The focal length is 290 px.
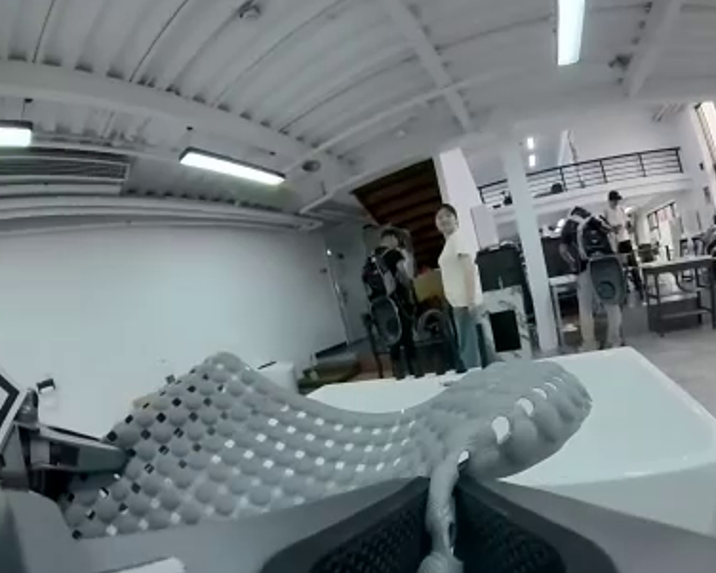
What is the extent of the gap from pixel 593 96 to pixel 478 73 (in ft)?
4.294

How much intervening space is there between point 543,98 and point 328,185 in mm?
2829

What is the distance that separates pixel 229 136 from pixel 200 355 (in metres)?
2.274

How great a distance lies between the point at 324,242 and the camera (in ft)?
17.996

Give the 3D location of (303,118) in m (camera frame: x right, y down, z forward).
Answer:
(-0.578, -1.597, 2.738)

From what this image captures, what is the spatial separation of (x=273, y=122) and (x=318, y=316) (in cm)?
301.4

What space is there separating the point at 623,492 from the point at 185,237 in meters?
4.197

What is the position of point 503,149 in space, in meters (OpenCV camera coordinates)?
(1.475, -1.552, 2.769)

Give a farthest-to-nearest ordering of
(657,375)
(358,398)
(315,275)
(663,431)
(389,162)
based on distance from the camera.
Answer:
(315,275), (389,162), (358,398), (657,375), (663,431)

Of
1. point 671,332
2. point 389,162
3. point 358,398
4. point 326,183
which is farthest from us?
point 326,183

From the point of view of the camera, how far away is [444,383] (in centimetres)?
103.6

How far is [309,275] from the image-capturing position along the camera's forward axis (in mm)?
4986

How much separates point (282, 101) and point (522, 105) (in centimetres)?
238.6

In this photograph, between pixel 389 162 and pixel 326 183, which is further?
pixel 326 183

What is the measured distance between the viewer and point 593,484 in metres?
0.277

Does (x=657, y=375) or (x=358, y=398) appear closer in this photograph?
(x=657, y=375)

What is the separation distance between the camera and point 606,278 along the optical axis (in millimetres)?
1759

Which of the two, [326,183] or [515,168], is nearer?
[515,168]

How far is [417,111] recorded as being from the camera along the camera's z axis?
283.0 cm

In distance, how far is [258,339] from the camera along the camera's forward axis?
3.926 metres

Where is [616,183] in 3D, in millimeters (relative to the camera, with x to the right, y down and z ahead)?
(5211, -2468, 4468)

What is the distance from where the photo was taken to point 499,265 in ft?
9.946

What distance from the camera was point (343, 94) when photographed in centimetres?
247.7
